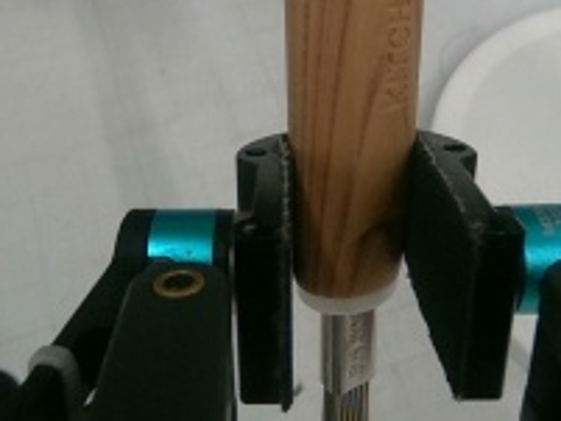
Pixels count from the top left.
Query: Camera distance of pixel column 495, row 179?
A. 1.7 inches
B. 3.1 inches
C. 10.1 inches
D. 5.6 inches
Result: C
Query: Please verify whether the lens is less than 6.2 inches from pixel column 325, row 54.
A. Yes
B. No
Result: A
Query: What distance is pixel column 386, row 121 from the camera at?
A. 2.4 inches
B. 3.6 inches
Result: B
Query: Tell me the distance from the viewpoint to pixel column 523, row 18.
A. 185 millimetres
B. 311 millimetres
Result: B
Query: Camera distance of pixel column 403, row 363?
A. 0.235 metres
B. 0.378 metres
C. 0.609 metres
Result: A
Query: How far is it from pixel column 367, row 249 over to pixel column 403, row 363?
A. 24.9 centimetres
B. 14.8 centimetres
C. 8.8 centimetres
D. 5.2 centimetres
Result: B
